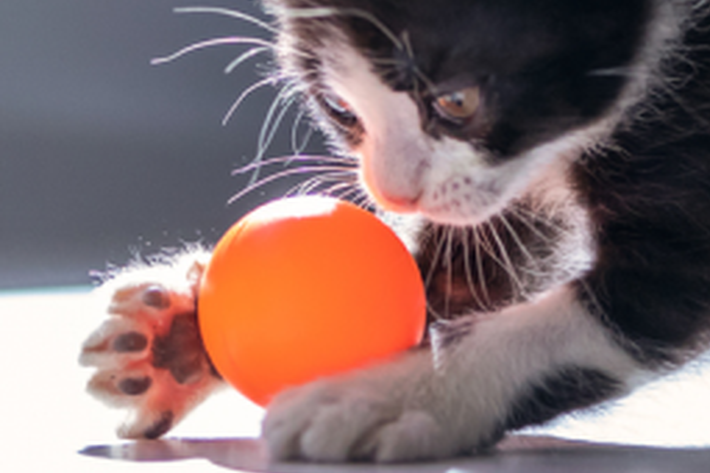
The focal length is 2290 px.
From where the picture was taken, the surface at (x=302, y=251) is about 40.7cm away.
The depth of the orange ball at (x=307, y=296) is 40.6cm.
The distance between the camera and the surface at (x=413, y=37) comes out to 40.6cm.
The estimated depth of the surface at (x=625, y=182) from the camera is 41.6cm.
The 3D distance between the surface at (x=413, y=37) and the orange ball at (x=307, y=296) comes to 5.0cm.
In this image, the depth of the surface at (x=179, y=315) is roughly 42.5cm.
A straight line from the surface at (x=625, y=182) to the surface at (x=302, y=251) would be 6.0cm long.
